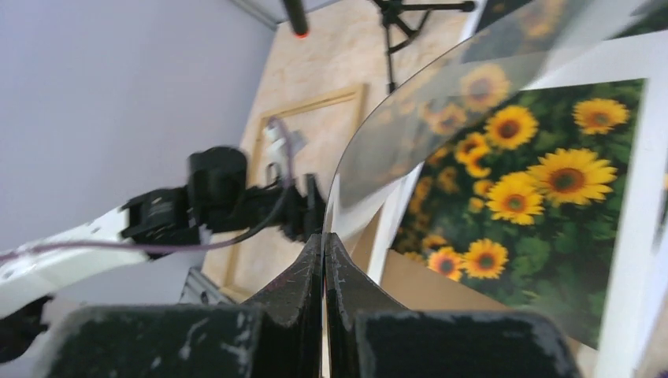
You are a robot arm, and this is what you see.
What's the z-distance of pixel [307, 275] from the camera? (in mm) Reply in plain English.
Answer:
Measured from the camera, pixel [307, 275] is 94 mm away.
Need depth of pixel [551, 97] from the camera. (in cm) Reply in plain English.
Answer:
The depth of pixel [551, 97] is 39 cm.
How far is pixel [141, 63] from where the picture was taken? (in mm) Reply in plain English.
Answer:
The camera is separated from pixel [141, 63] by 776 mm.
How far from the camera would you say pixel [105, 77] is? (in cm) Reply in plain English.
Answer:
Along the camera's viewing axis, pixel [105, 77] is 74 cm out.
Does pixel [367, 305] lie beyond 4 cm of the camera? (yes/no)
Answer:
yes
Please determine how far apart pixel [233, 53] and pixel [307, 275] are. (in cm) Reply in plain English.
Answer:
Pixel [307, 275] lies at a distance from pixel [233, 53] of about 95 cm.
